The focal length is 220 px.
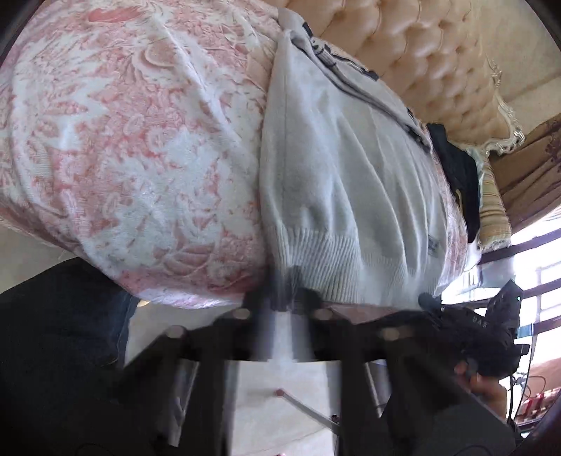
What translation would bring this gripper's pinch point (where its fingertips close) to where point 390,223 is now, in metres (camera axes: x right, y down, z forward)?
(0.098, -0.033, 0.051)

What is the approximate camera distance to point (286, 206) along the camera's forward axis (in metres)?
0.125

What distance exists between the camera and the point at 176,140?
9.8cm

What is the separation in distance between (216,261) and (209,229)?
0.017m

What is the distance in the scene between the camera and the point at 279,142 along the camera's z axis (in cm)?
12.9

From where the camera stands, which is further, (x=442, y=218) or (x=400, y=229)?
(x=442, y=218)

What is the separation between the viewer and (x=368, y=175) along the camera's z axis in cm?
18.5

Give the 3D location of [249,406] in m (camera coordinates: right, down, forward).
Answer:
(-0.109, 0.594, 0.506)

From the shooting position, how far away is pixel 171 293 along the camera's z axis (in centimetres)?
11.1

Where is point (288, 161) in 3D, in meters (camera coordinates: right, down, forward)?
(0.004, -0.037, 0.129)

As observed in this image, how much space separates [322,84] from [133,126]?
0.637 ft

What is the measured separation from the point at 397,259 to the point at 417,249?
1.97 inches

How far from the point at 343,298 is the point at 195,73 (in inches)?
7.13

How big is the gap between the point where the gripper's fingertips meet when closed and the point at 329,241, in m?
0.037

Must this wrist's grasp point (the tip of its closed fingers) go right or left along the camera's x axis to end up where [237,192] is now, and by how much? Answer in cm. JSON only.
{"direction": "left", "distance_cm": 2.4}

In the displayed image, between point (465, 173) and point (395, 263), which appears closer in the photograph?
point (395, 263)

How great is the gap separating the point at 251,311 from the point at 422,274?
23.0cm

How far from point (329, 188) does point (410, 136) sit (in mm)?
280

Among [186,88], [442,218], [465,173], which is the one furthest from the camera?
[465,173]

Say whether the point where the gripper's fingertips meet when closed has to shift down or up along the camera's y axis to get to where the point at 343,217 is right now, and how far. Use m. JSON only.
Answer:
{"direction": "up", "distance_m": 0.038}

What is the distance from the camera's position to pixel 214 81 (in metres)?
0.116

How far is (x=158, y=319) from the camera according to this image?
1.467 feet

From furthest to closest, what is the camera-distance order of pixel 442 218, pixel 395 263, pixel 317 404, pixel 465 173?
pixel 317 404 → pixel 465 173 → pixel 442 218 → pixel 395 263

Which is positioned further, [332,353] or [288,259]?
[288,259]

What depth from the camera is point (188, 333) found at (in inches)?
2.69

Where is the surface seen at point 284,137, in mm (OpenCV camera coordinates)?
(1, -53, 131)

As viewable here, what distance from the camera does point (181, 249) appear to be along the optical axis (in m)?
0.100
